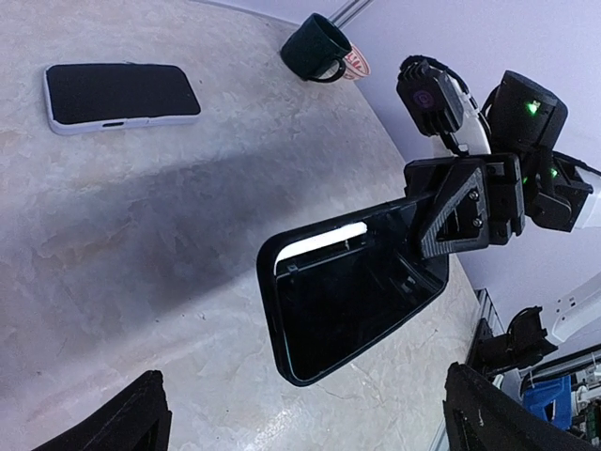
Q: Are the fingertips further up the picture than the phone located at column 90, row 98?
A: no
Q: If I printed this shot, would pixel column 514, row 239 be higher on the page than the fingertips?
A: yes
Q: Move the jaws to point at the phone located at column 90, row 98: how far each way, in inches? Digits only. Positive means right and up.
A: (-6.8, +3.3)
